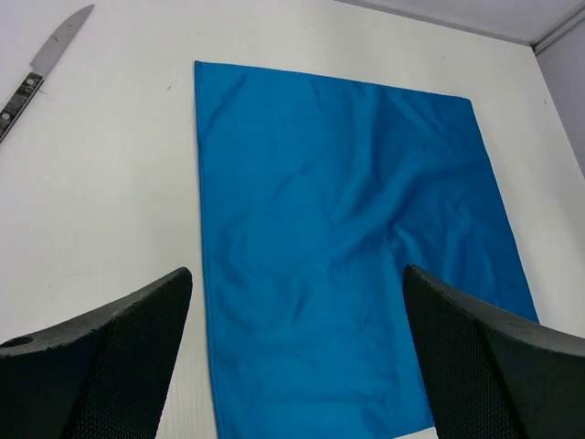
shallower of pixel x=23, y=264 and the table knife near x=41, y=69	pixel x=23, y=264
depth reading for pixel x=79, y=198	14.0 inches
pixel x=285, y=388 camera range	14.6 inches
pixel x=240, y=151 camera distance	17.2 inches
camera-to-pixel x=53, y=54 distance	15.4 inches
pixel x=53, y=86 observed depth	14.9 inches
camera-to-pixel x=319, y=378 distance	15.2 inches
real distance the table knife near x=41, y=69 to pixel x=79, y=198	6.1 inches
